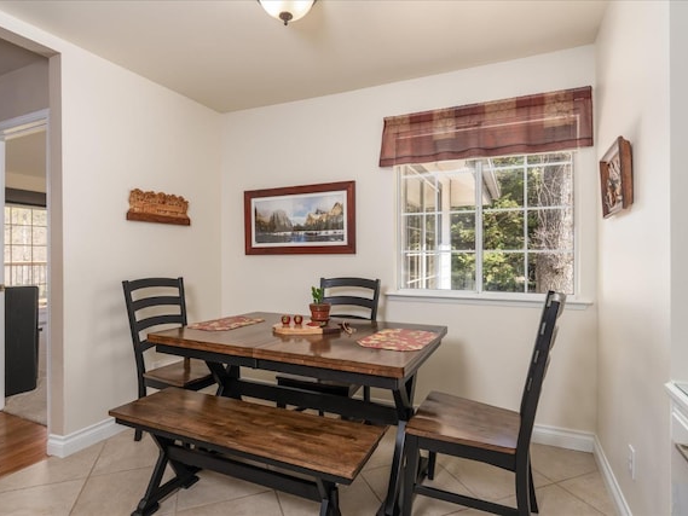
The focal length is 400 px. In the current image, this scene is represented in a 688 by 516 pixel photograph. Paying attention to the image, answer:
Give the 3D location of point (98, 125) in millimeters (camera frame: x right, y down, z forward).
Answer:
(-1649, -894, 2646)

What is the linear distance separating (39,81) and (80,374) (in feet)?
6.47

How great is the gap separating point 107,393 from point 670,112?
132 inches

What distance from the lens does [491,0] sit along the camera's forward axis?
2076 mm

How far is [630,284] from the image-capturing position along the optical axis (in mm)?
1729

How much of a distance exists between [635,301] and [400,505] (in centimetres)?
133

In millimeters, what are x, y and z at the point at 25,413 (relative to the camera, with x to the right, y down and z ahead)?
(-2452, 1202, 3035)

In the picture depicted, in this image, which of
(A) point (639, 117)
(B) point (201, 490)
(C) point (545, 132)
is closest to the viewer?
(A) point (639, 117)

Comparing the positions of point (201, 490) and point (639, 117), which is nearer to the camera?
point (639, 117)

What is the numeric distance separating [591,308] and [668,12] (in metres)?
1.71

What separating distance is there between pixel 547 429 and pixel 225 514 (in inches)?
80.2

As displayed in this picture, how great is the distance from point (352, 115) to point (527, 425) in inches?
99.8

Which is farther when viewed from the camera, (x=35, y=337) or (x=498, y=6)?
(x=35, y=337)

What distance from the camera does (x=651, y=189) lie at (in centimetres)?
146

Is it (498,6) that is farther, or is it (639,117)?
(498,6)

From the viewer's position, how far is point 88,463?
2.34 m

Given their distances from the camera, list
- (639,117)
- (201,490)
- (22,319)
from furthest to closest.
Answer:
(22,319), (201,490), (639,117)

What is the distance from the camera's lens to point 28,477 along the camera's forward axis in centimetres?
218

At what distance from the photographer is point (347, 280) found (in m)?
2.95

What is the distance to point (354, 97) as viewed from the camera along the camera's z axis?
10.4 feet

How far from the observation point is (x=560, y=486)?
2101 mm

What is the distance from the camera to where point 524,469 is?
152cm

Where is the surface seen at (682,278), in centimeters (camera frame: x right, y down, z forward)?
(107, 7, 126)
